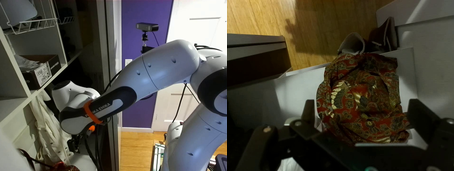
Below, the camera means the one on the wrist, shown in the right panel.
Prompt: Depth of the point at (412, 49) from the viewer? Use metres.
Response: Estimated at 0.828 metres.

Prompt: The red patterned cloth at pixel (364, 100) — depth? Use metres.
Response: It's 0.599 metres away.

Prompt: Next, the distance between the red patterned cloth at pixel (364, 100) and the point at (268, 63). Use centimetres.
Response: Best guess: 82.4 centimetres.

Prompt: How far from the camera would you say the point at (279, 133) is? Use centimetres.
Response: Approximately 11.2 centimetres.

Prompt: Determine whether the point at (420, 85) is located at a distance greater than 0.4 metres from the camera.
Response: yes

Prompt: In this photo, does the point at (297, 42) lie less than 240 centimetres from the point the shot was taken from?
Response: yes

